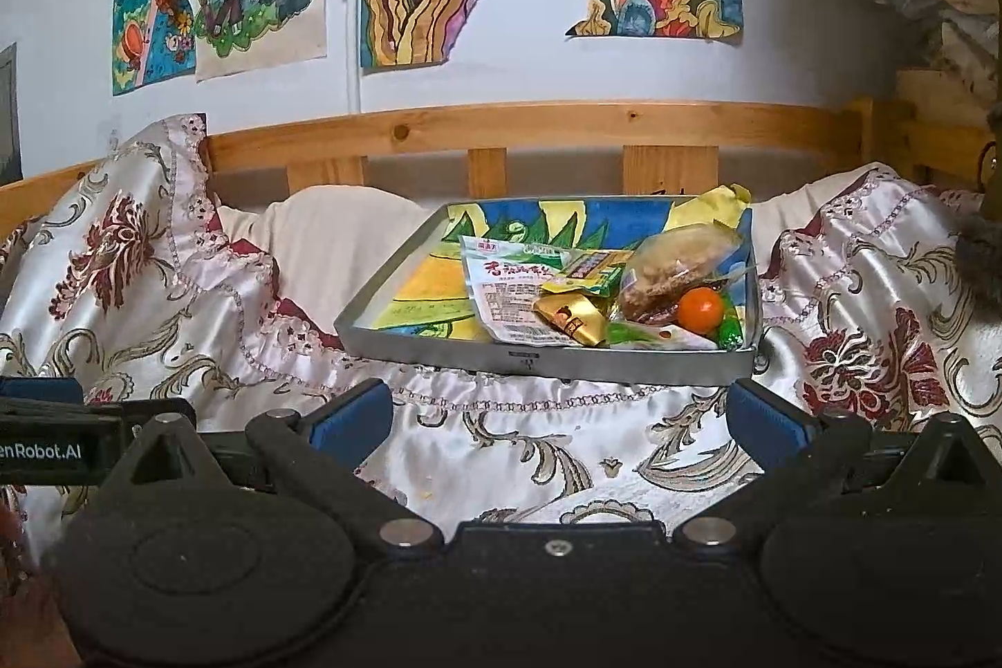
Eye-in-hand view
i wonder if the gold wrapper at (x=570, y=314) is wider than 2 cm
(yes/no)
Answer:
Yes
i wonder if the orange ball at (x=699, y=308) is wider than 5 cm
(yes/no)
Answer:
No
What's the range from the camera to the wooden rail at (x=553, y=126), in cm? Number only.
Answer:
59.0
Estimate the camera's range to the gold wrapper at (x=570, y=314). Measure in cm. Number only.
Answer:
37.0
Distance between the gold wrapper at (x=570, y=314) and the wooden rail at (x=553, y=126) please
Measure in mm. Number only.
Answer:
293
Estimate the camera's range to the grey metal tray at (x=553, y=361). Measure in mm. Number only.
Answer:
365
